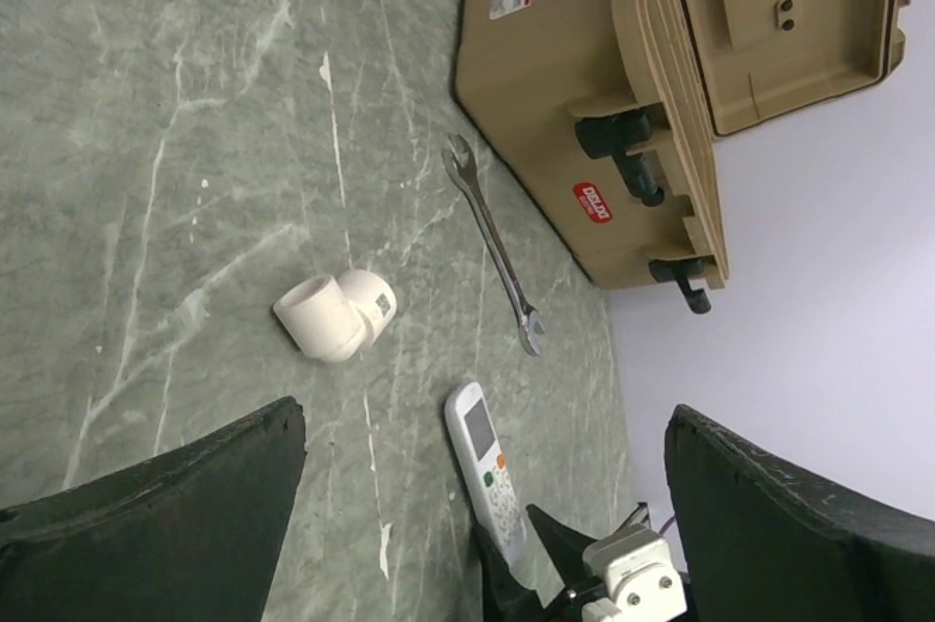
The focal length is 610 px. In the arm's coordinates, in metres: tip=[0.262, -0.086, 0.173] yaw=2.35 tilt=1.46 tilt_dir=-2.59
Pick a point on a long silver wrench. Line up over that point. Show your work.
Long silver wrench: at (459, 155)
Spot straight below the gripper: (85, 473)
Offset right in the picture ≈ 0.216 m
Offset up in the picture ≈ 0.318 m
Picture right, in the arm's axes = (cos(yaw), sin(yaw)) = (cos(2.35), sin(2.35)) = (-0.703, 0.711)
Picture up, in the arm's axes = (-sin(yaw), cos(yaw)) = (-0.711, -0.703)
Move = offset right × picture right + offset up × picture up = 0.216 × (-0.703, 0.711) + 0.318 × (-0.711, -0.703) = (-0.378, -0.070) m
New position = tip + move = (0.262, -0.086) + (-0.378, -0.070) = (-0.116, -0.156) m
Length of the move = √((-0.378)² + (-0.070)²) = 0.384 m
Already lined up (within 0.02 m)? 0.384 ≥ 0.02, so no
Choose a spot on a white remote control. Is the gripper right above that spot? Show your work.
White remote control: at (468, 418)
Spot straight below the gripper: (85, 473)
Offset right in the picture ≈ 0.234 m
Offset up in the picture ≈ 0.086 m
Picture right, in the arm's axes = (cos(yaw), sin(yaw)) = (cos(2.35), sin(2.35)) = (-0.703, 0.711)
Picture up, in the arm's axes = (-sin(yaw), cos(yaw)) = (-0.711, -0.703)
Move = offset right × picture right + offset up × picture up = 0.234 × (-0.703, 0.711) + 0.086 × (-0.711, -0.703) = (-0.226, 0.106) m
New position = tip + move = (0.262, -0.086) + (-0.226, 0.106) = (0.036, 0.020) m
Length of the move = √((-0.226)² + 0.106²) = 0.250 m
Lined up (within 0.02 m)? 0.250 ≥ 0.02, so no
